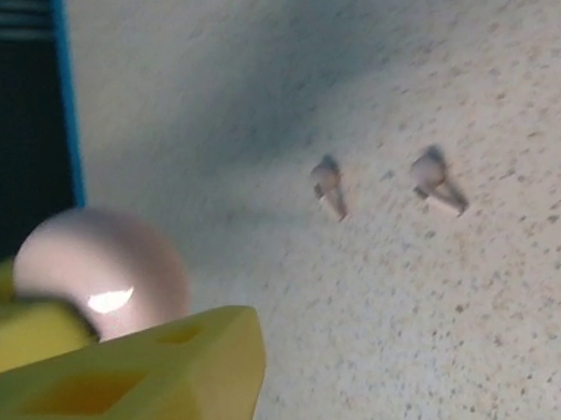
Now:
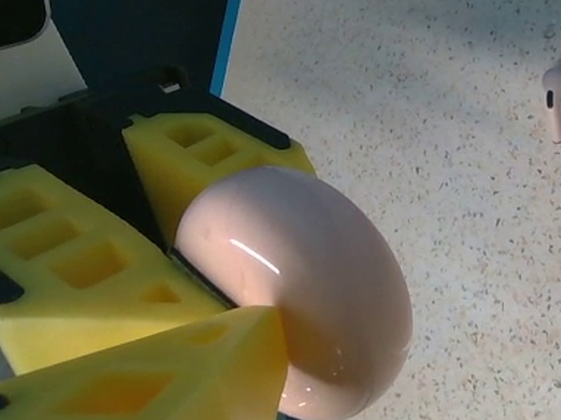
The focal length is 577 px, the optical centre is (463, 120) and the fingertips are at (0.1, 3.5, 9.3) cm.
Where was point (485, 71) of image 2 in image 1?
[282, 185]
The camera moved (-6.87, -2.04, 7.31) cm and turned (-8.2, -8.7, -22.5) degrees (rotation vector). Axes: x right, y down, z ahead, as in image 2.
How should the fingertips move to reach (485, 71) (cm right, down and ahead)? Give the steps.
Match in image 1: (282, 185)
Lens distortion: small
Without the rotation = (282, 185) rotated by (8.2, 8.7, 22.5) degrees = (377, 48)
Shift in x = 377 - 485 = -108 px
Pixels from centre = 377 - 463 = -86 px
Depth = (focal length × move right - pixels from centre × move ahead) / shift = (577 × (-6.87) - (-86) × 7.31) / (-108) = (-3963.99 - (-628.66)) / (-108) = -3335.33 / (-108) = 30.9 cm
Right of the camera = (x - centre x) × depth / focal length = (485 - 463) × 30.9 / 577 = 1.2 cm
Down from the camera = (y - centre y) × depth / focal length = (71 - 120) × 30.9 / 577 = -2.6 cm
From the fingertips = (right, down, depth) - fingertips = (1.2, -2.6, 30.9) - (0.1, 3.5, 9.3) = (1.1, -6.1, 21.6) cm
Between the fingers? no
